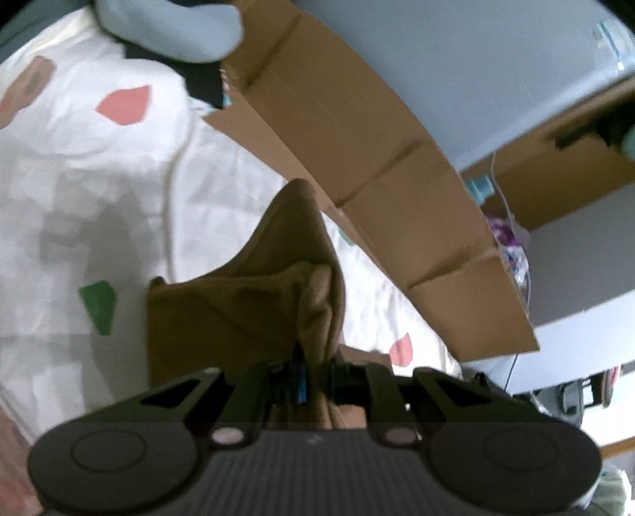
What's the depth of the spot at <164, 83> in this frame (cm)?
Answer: Roughly 28.1cm
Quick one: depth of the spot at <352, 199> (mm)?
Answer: Roughly 508mm
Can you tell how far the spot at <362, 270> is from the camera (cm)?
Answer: Roughly 48.6cm
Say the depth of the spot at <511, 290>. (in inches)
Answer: Roughly 17.3in
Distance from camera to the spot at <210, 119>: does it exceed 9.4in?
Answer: Yep
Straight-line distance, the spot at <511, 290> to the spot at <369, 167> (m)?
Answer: Roughly 0.335m
